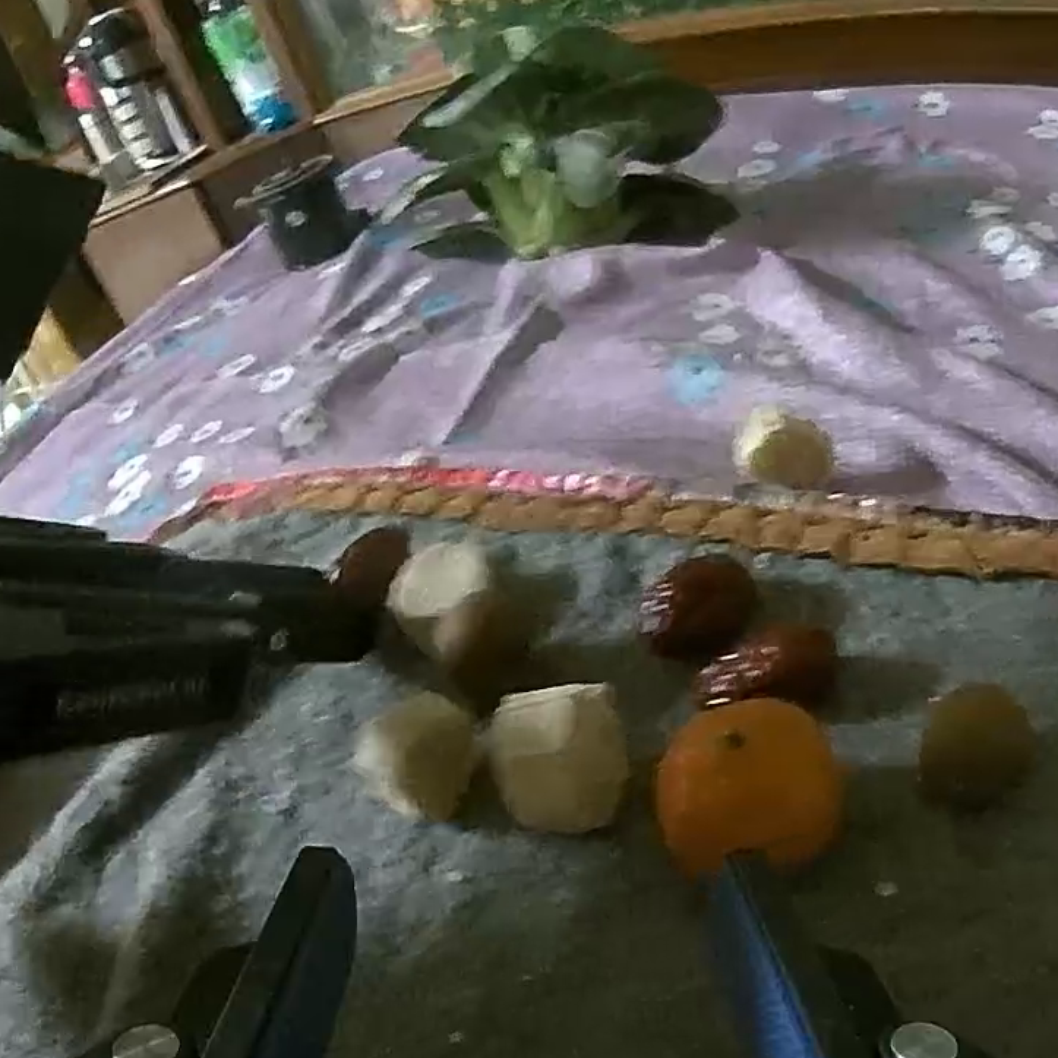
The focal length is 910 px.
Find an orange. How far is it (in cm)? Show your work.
Location: (748, 777)
Edge pixels: (656, 793), (841, 778)
Size in pixels = √((841 - 656)² + (793 - 778)²) = 186 px
Actual size ≈ 3.3 cm
Depth = focal length × actual size / size in pixels = 910 × 3.3 / 186 = 16.1 cm
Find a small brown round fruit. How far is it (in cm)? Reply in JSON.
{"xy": [976, 751], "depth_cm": 14.8}
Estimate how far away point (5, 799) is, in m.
0.252
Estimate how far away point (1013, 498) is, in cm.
20.5
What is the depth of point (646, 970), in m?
0.159
